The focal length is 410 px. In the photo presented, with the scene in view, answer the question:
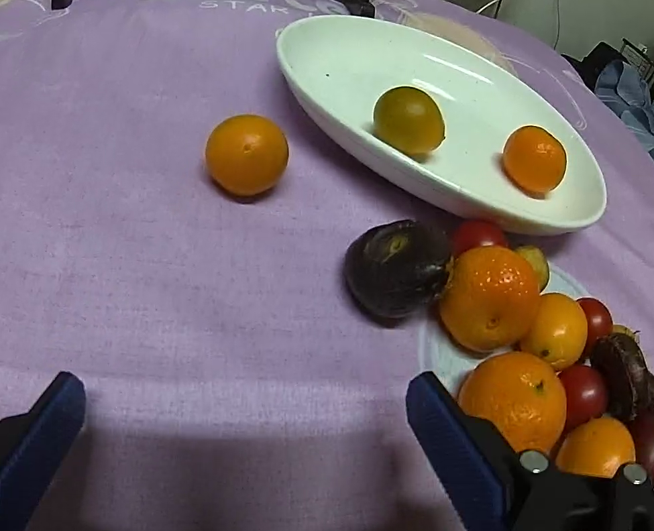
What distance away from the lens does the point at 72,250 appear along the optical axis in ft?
0.459

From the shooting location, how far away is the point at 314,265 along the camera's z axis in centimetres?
17.3

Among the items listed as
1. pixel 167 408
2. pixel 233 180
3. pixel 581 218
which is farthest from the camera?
pixel 581 218

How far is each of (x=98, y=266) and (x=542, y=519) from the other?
159 millimetres

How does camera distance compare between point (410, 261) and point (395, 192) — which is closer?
point (410, 261)

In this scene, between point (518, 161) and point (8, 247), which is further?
point (518, 161)

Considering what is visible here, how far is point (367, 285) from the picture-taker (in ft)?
0.507

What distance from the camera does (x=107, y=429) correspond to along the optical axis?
0.107m

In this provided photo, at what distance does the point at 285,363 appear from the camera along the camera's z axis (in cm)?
14.1

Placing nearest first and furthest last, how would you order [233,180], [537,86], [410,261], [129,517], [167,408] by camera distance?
1. [129,517]
2. [167,408]
3. [410,261]
4. [233,180]
5. [537,86]

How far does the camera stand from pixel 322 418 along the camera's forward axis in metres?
0.132

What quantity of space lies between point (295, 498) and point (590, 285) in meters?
0.219

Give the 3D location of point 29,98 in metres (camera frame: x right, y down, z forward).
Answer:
(-0.174, -0.103, 0.186)

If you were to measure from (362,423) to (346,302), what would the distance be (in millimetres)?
50

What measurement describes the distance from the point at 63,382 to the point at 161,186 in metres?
0.108

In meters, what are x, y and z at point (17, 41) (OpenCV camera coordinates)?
(-0.236, -0.183, 0.223)

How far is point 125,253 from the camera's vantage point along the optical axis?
5.80 inches

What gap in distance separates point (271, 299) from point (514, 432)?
10.2 cm

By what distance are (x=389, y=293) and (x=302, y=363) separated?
0.040 m

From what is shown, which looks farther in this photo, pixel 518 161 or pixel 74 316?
pixel 518 161

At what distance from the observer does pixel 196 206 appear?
173 mm

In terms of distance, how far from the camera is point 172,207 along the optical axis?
6.62 inches

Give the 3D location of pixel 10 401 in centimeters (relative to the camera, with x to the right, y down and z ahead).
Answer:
(-9.9, 4.6, 9.9)
